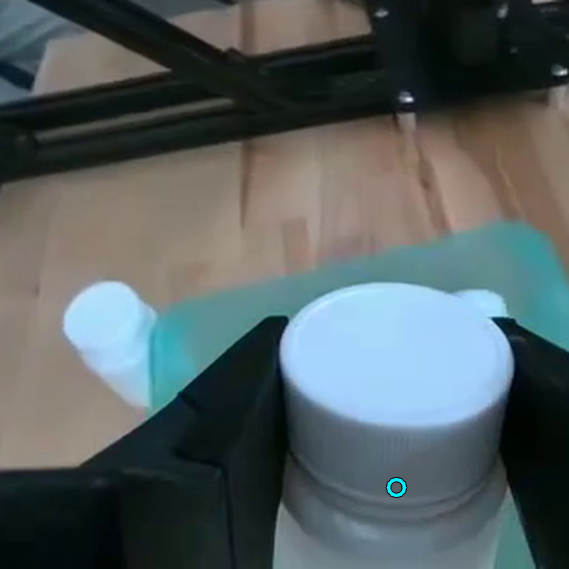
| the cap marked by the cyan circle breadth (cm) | 3 |
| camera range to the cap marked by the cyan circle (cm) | 8 |
